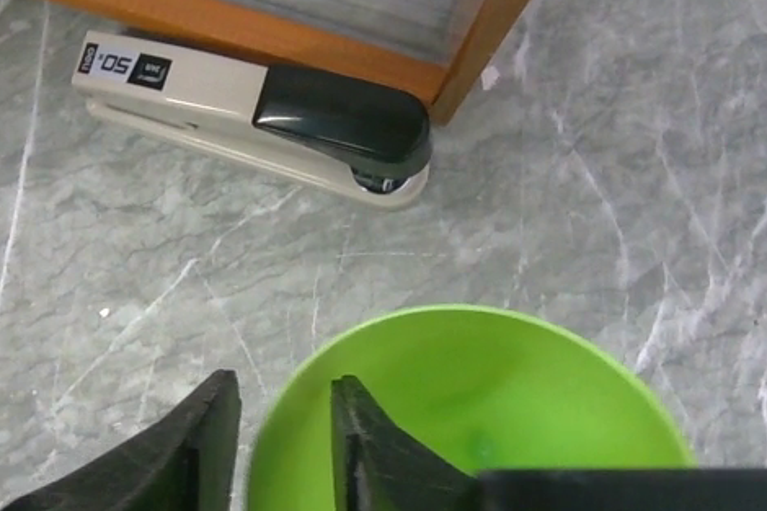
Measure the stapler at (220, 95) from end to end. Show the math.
Physical size ≈ 14.4 cm
Edge pixels: (82, 52), (427, 161)
Size in pixels = √((427 - 82)² + (161 - 52)²) = 362 px
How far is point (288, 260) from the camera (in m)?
0.286
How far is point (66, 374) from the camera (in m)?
0.287
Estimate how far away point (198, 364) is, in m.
0.286
